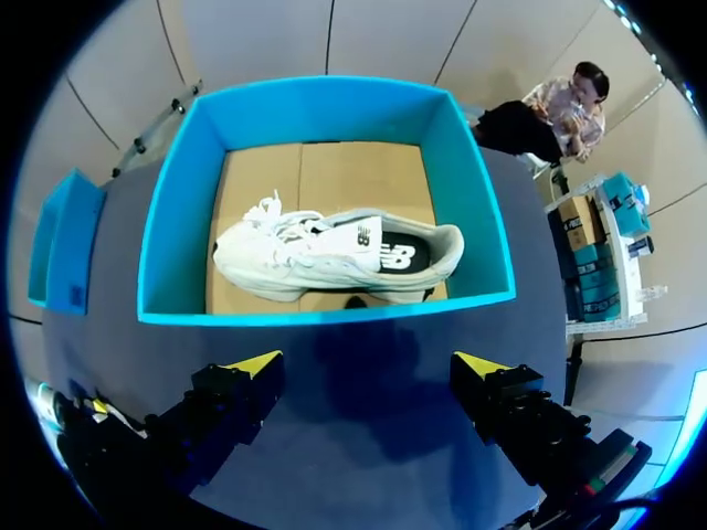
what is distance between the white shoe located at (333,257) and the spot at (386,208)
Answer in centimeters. 17.3 cm.
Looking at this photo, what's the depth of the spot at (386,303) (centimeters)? 31.2 cm.
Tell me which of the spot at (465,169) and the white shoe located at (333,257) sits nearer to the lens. The white shoe located at (333,257).
